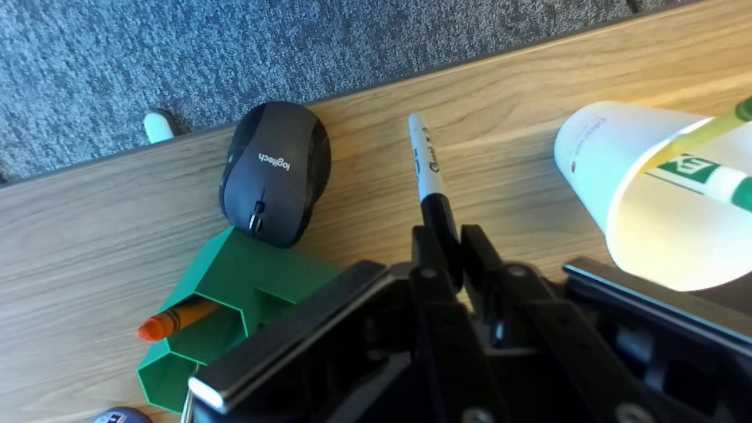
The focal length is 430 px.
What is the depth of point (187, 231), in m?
0.332
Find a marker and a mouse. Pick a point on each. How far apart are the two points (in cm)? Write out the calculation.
Marker: pixel (168, 322), depth ≈ 24.3 cm
Mouse: pixel (278, 168), depth ≈ 27.2 cm
Difference across the image ≈ 10.6 cm
Depth difference = 27.2 - 24.3 = 2.9 cm
Distance = √(difference across the image² + depth difference²) = √(10.6² + 2.9²) = 11.0 cm
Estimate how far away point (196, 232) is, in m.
0.333
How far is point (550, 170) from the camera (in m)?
0.307
